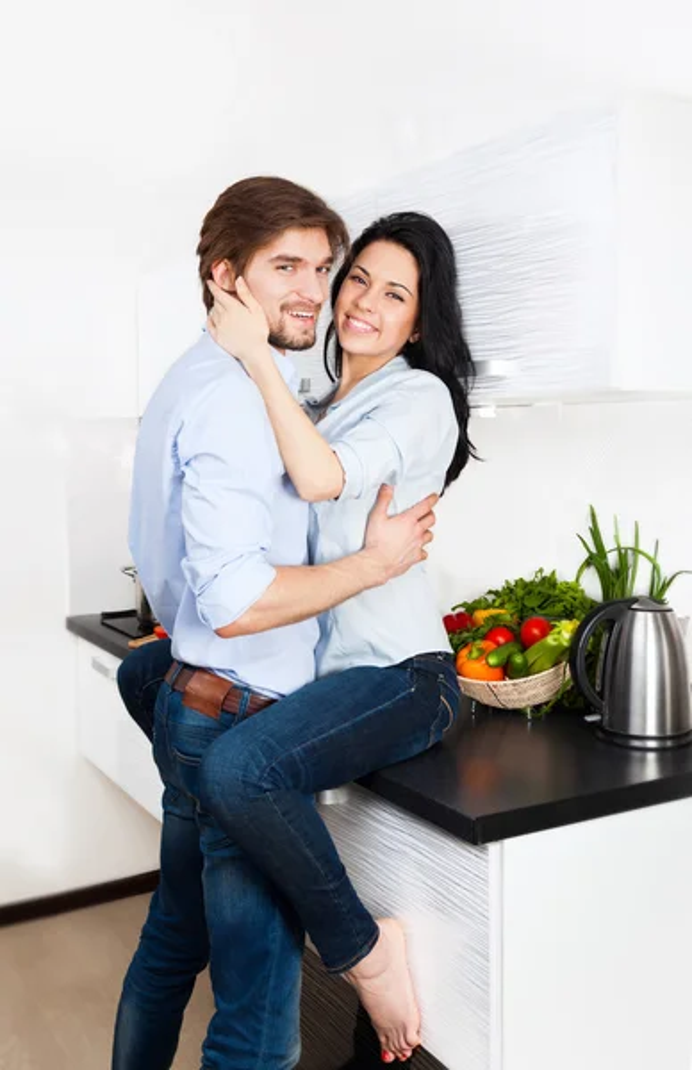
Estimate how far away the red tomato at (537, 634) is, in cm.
206.2
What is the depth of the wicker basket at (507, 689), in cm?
201.4
